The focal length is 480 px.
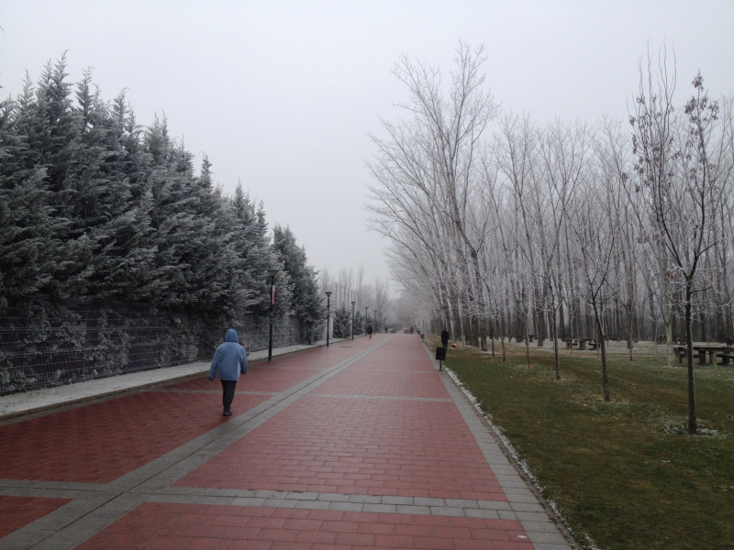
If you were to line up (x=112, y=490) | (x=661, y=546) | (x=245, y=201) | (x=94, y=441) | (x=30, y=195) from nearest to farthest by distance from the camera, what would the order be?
(x=661, y=546), (x=112, y=490), (x=94, y=441), (x=30, y=195), (x=245, y=201)

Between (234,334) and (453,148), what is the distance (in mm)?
19436

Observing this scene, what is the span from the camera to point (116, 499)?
4277 mm

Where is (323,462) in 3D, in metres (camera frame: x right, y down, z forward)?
(-0.50, 2.13, 5.51)

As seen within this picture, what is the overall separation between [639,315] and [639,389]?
41.0 meters

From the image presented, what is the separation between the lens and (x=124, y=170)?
49.3 ft

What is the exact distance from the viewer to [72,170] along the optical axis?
12.2 meters

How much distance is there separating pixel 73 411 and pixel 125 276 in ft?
18.3

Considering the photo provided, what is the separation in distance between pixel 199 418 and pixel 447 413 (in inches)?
168

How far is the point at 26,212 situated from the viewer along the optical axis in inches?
381

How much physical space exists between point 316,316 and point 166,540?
1252 inches

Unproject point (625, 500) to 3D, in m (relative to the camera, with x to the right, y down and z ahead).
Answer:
(2.30, 2.01, 4.32)

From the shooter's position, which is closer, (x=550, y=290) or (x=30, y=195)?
(x=30, y=195)

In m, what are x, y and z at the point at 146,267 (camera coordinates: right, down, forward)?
(-6.26, -0.22, 13.74)

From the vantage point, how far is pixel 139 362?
1444cm

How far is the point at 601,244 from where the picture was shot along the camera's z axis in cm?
1125

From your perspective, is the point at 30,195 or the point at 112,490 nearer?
the point at 112,490

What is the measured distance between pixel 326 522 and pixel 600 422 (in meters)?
5.65

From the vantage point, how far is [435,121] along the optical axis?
25.4 m

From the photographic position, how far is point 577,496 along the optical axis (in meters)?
4.44

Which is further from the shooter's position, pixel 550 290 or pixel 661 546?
pixel 550 290

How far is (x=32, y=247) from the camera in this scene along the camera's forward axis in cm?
952

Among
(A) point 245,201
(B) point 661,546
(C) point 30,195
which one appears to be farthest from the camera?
(A) point 245,201
